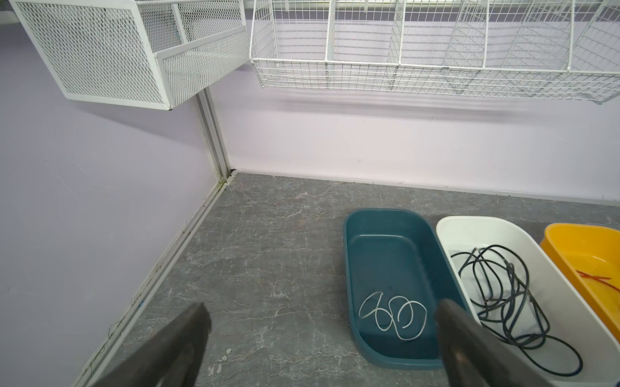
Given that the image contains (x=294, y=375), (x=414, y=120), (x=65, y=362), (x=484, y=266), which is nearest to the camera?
(x=294, y=375)

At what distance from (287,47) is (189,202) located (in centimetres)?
41.6

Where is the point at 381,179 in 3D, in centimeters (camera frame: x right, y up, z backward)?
(20.5, 3.7, -64.2)

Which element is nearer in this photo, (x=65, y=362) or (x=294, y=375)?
(x=294, y=375)

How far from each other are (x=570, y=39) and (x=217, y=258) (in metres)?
0.636

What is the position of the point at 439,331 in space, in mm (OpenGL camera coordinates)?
(53, -53, -94)

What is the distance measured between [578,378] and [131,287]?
0.704 m

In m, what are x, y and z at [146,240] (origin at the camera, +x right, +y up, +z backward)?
(-0.324, -0.086, -0.469)

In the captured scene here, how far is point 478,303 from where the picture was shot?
14.70 inches

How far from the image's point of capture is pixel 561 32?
388 millimetres

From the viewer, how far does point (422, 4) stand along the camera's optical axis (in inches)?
15.14

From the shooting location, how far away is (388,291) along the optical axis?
392mm

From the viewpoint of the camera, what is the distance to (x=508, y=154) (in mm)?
543

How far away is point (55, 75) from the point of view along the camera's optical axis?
0.276 meters

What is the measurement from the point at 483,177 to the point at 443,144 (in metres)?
0.151

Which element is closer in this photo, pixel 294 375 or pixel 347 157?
pixel 294 375

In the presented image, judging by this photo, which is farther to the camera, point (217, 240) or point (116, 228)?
point (217, 240)

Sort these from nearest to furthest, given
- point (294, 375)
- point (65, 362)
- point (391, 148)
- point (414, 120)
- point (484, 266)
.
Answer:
point (294, 375)
point (65, 362)
point (484, 266)
point (414, 120)
point (391, 148)

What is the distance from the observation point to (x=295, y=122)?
0.590m

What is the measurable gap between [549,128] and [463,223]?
1.045 feet

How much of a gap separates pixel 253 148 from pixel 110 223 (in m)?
0.357

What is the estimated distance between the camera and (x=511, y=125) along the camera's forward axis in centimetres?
50.4

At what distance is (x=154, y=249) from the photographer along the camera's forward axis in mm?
490
